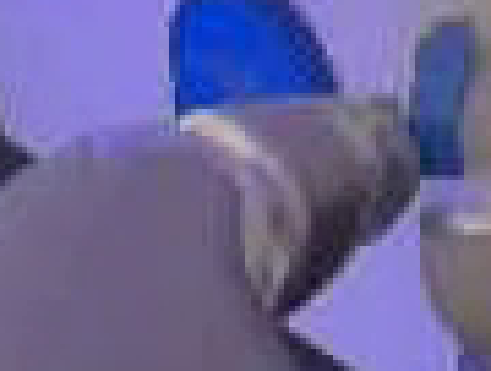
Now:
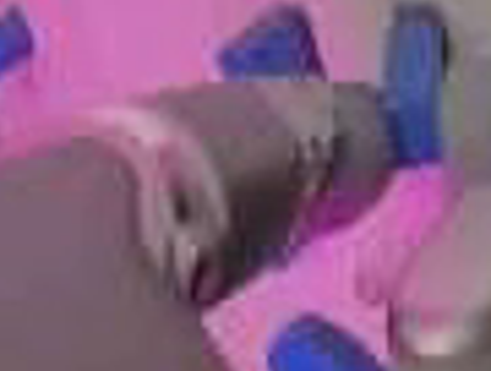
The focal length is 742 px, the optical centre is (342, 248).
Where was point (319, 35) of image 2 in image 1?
out of view
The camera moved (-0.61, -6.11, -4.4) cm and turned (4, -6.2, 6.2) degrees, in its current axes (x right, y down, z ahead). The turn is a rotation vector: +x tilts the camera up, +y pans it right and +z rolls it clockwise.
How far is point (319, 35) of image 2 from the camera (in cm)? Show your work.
Same point in image 1: out of view, so can't triangulate
Depth by eye ~ 15.7 cm
